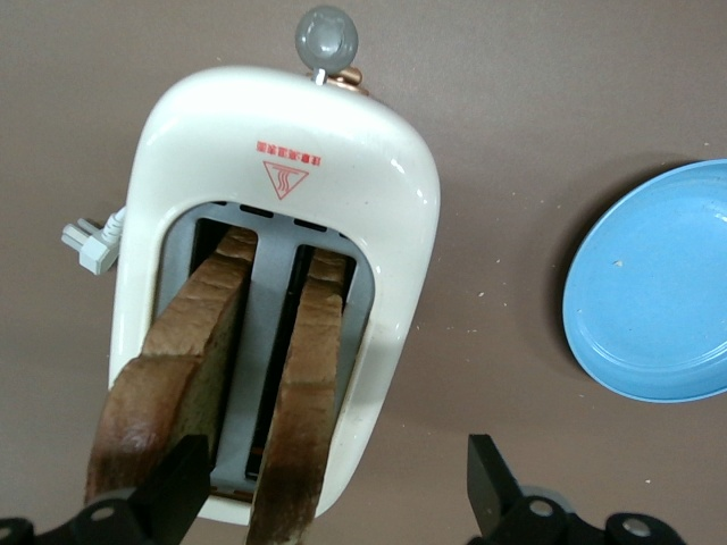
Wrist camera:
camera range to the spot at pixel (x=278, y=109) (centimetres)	15.9
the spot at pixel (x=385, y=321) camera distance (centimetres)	18.9
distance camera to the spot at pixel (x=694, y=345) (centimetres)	36.7
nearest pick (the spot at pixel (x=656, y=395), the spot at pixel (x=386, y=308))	spot at pixel (x=386, y=308)
